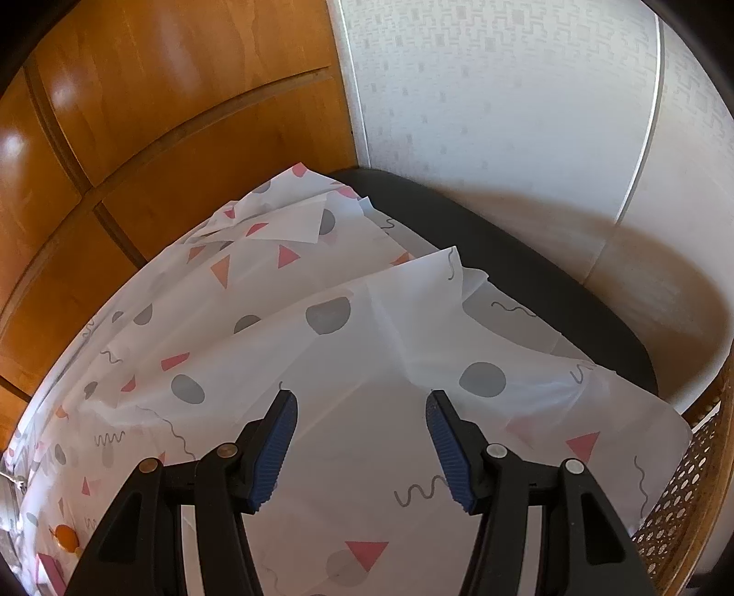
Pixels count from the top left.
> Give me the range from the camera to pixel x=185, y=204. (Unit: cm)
31.2 cm
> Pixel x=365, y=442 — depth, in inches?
7.3 in
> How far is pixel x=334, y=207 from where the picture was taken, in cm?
30.2 cm
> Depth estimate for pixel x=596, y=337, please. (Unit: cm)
19.7 cm
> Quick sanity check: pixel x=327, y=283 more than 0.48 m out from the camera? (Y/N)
N
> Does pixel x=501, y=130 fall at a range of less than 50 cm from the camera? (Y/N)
Y
